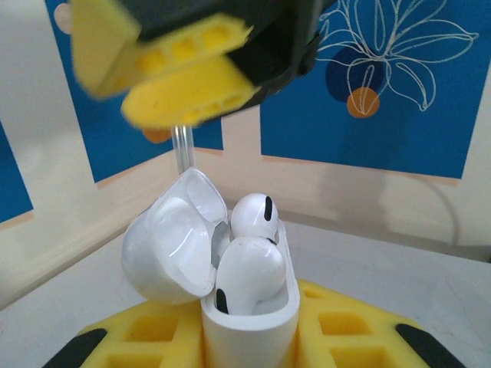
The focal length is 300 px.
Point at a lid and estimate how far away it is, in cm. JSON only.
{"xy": [167, 266], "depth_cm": 5.4}
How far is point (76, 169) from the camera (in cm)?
59.4
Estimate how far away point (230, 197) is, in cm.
84.1
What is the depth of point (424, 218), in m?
0.615
